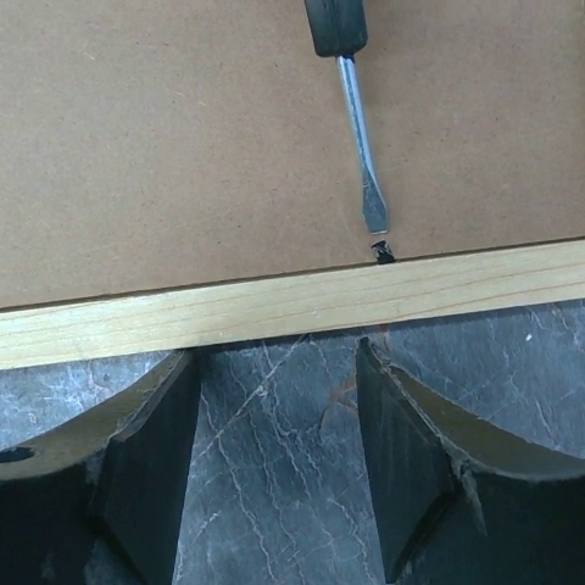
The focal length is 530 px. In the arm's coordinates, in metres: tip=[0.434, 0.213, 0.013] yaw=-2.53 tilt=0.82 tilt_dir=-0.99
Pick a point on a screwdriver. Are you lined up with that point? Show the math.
Screwdriver: at (347, 33)
Going straight down, the gripper lands at: (276, 350)
Gap right in the picture ≈ 0.017 m
Gap up in the picture ≈ 0.080 m
Picture right, in the arm's axes = (cos(yaw), sin(yaw)) = (cos(-2.53), sin(-2.53)) = (-0.819, -0.574)
Picture up, in the arm's axes = (-sin(yaw), cos(yaw)) = (0.574, -0.819)
Move = gap right × picture right + gap up × picture up = 0.017 × (-0.819, -0.574) + 0.080 × (0.574, -0.819) = (0.032, -0.075) m
New position = tip + move = (0.434, 0.213) + (0.032, -0.075) = (0.466, 0.138) m
Length of the move = √(0.032² + (-0.075)²) = 0.082 m
Lined up (within 0.02 m)? 0.082 ≥ 0.02, so no
